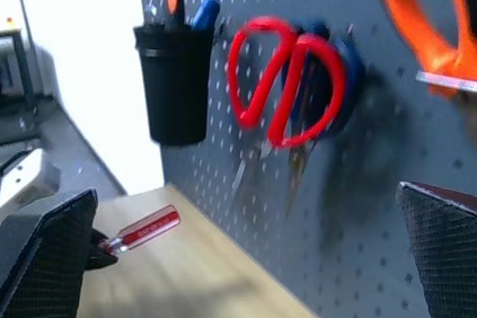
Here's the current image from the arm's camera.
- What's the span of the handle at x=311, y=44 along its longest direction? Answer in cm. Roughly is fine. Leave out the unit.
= 8
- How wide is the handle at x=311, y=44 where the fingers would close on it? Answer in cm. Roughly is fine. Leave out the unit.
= 4
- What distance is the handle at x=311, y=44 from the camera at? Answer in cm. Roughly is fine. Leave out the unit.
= 30
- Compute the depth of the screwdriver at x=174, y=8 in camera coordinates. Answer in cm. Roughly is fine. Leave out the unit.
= 43
